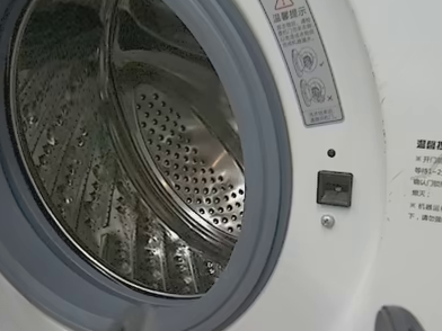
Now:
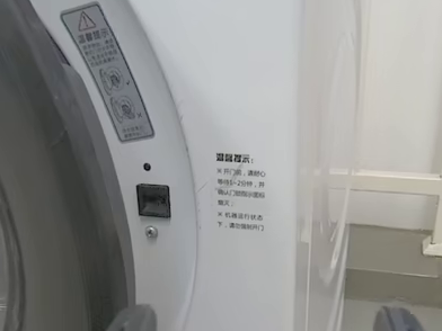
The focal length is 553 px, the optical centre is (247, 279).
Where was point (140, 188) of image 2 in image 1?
[321, 175]
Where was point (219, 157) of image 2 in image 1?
[420, 143]
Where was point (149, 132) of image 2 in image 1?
[338, 116]
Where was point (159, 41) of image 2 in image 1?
[368, 19]
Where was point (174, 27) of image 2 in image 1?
[386, 4]
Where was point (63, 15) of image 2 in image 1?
out of view
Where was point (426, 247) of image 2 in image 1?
out of view
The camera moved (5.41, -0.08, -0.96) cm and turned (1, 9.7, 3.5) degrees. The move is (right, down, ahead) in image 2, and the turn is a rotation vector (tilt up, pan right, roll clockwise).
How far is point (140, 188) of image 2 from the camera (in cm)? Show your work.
In image 1: (321, 175)
Lens distortion: small
Without the rotation = (321, 175) rotated by (-1, -9.7, -3.5) degrees = (221, 184)
Disparity in x = 221 − 140 = 81 px
Pixels from centre = 221 − 247 = -26 px
Depth = (focal length × move right − pixels from centre × move ahead) / disparity = (553 × 5.41 − (-26) × (-0.96)) / 81 = (2991.73 − 24.96) / 81 = 2966.77 / 81 = 36.6 cm
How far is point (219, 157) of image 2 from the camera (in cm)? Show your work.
In image 1: (420, 143)
Lens distortion: small
Without the rotation = (420, 143) rotated by (-1, -9.7, -3.5) degrees = (313, 151)
Disparity in x = 313 − 219 = 94 px
Pixels from centre = 313 − 247 = 66 px
Depth = (focal length × move right − pixels from centre × move ahead) / disparity = (553 × 5.41 − 66 × (-0.96)) / 94 = (2991.73 − (-63.36)) / 94 = 3055.09 / 94 = 32.5 cm
